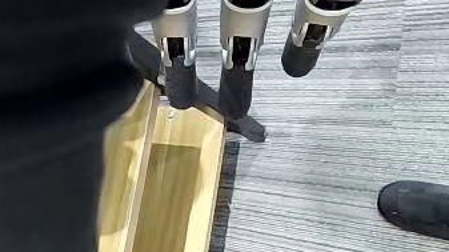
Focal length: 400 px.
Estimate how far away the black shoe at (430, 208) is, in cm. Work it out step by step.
True size ≈ 6.4 cm
Edge pixels: (426, 235), (434, 184)
Size in the image = √((434 − 426)² + (235 − 184)²) = 52 px
Depth = focal length × true size ÷ size in the image = 400 × 6.4 ÷ 52 = 49.2 cm
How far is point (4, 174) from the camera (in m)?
0.050
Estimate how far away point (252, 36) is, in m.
0.134
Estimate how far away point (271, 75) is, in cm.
64.3
